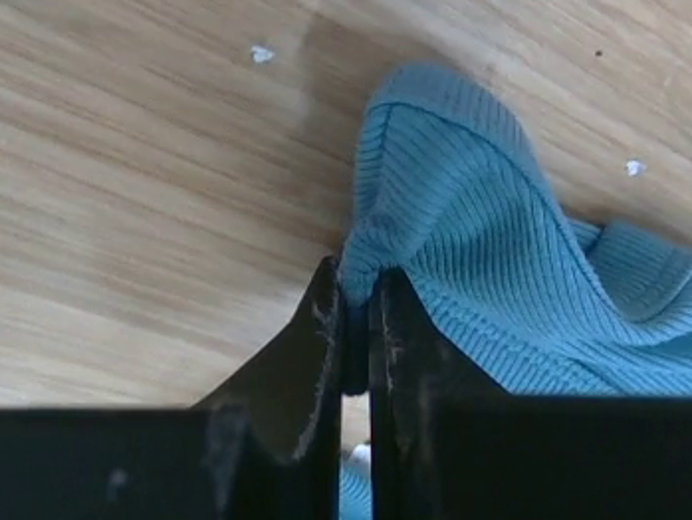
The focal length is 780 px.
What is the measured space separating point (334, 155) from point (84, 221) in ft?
0.148

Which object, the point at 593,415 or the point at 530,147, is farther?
the point at 530,147

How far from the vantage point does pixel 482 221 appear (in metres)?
0.142

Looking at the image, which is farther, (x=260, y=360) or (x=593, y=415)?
(x=260, y=360)

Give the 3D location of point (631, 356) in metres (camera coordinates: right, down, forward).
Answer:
(0.061, 0.020, 0.167)

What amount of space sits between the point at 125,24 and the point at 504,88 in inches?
2.68

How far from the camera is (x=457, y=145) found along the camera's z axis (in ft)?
0.435

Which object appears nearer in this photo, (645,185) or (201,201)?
(201,201)

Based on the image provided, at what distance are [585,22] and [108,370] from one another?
0.111 m

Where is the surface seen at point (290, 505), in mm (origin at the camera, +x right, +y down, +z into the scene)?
(-3, 15, 49)

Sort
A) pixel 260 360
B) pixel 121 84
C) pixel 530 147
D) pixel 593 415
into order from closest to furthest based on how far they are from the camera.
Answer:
1. pixel 593 415
2. pixel 260 360
3. pixel 121 84
4. pixel 530 147

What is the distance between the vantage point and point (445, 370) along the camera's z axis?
94mm

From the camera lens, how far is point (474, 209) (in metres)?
0.140

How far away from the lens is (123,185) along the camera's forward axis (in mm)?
135

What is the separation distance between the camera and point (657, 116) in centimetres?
15.4

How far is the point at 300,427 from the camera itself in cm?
7.6

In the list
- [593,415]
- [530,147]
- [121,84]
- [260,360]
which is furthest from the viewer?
[530,147]

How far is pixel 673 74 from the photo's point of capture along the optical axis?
5.90 inches

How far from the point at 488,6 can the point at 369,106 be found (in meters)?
0.028

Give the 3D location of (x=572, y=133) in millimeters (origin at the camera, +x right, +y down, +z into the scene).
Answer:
(45, -25, 151)

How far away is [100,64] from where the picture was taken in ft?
0.405

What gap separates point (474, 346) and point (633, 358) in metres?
0.038

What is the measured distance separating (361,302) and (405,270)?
0.012 metres
